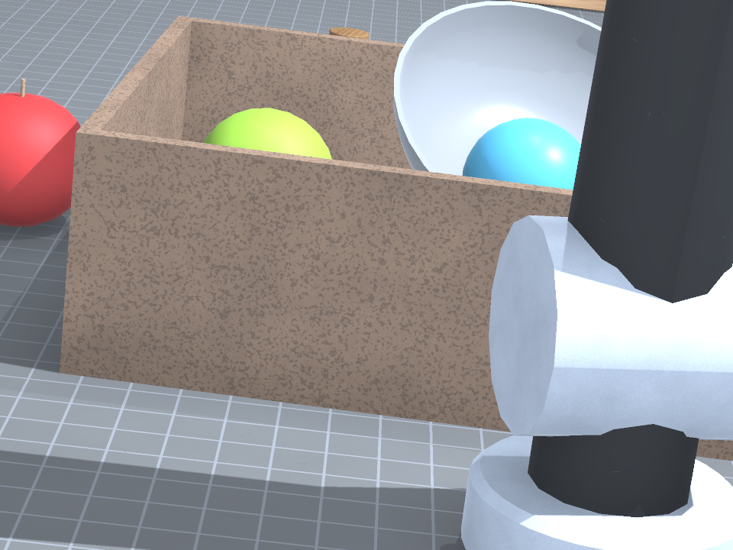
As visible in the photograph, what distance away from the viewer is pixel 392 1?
1994 millimetres

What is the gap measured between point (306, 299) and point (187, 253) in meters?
0.060

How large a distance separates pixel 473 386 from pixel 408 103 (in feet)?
0.553

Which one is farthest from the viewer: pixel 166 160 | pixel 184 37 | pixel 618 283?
pixel 184 37

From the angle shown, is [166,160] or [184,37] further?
[184,37]

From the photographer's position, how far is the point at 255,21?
181.7cm

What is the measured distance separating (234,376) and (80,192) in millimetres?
115

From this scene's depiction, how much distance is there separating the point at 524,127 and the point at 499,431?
0.153 metres

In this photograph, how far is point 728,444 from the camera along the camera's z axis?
3.063 ft

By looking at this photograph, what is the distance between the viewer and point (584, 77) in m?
1.078

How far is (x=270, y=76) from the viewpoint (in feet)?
3.908

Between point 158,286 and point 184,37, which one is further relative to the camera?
point 184,37

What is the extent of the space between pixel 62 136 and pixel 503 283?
1.333 ft

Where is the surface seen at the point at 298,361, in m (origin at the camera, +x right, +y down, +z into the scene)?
(-0.033, 0.041, 0.936)

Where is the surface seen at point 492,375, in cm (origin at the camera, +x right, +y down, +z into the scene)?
(5.2, 4.1, 81.1)

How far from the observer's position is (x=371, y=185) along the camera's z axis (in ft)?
2.974

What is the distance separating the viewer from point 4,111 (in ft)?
3.679

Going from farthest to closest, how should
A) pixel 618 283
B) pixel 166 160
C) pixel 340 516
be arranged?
pixel 166 160 → pixel 340 516 → pixel 618 283

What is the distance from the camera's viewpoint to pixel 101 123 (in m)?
0.929

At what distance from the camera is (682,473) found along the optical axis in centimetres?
78.3

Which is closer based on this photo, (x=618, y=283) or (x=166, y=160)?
(x=618, y=283)

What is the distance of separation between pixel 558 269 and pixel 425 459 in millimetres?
184

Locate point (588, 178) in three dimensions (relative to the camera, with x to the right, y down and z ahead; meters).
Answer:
(0.085, -0.037, 0.749)
